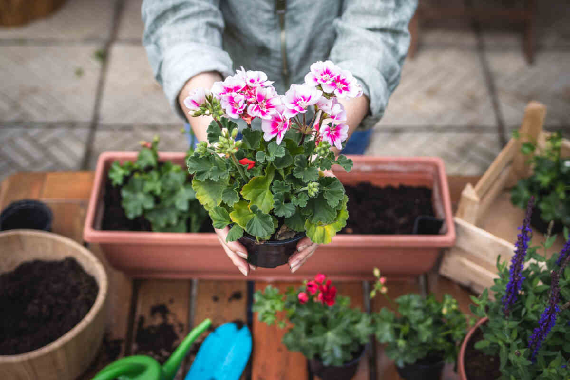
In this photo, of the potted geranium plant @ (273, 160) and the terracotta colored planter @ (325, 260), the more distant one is the terracotta colored planter.
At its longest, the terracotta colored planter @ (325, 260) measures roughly 63 cm.
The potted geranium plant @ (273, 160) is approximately 28 cm in width.
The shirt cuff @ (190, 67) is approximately 12 cm in width.
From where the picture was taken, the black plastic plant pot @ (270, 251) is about 115 cm away.
